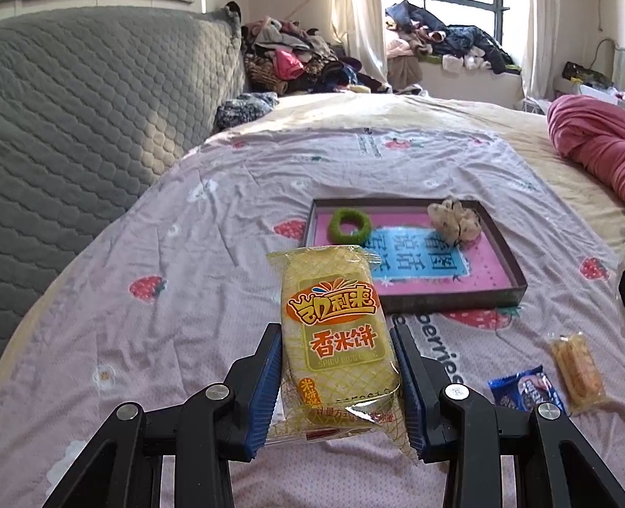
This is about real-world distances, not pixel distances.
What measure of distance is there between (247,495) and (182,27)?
142.7 cm

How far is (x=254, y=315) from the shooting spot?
1.261 ft

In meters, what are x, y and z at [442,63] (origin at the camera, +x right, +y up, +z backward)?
(1.139, 1.739, -2.272)

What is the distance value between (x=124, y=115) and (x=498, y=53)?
3.05 meters

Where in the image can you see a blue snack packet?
[525, 386]

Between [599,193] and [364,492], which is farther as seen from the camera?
[599,193]

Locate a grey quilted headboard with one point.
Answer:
(41, 127)

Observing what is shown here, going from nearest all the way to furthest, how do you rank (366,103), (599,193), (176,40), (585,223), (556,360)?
(556,360)
(585,223)
(599,193)
(176,40)
(366,103)

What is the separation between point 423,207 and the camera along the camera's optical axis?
0.53 m

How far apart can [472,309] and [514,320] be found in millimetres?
60

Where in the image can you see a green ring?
[349, 226]

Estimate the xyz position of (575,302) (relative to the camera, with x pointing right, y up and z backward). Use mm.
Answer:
(369, -71, -323)

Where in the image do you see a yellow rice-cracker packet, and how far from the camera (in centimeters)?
(333, 335), 10.9 centimeters

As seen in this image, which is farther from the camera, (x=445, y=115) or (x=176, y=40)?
(x=445, y=115)

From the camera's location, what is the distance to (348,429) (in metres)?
0.09

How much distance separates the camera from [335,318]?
0.11 m

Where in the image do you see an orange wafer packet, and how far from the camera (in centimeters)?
[576,370], 22.6 centimeters

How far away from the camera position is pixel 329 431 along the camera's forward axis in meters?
0.10

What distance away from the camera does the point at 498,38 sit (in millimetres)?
2441

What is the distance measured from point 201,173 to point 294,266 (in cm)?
68.8

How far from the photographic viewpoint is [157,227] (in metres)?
0.55

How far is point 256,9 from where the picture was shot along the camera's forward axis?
206.2cm

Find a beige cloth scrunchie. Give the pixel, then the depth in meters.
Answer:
(454,218), 0.434 meters
